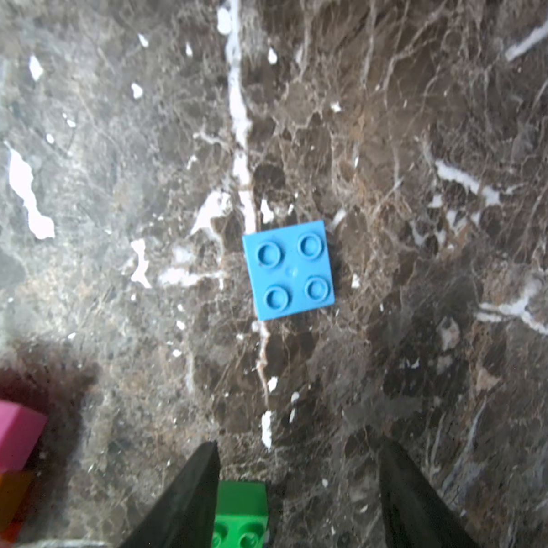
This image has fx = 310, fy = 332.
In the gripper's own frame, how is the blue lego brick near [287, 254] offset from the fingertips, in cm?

0.4 to the left / 4.4 up / 4.8 forward

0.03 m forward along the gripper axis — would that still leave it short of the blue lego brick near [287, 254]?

Yes.

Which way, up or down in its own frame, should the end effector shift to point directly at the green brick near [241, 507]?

down

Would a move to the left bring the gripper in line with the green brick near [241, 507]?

Yes.

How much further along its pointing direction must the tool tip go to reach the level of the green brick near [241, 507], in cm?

1.9

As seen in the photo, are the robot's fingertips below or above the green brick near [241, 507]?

Above.

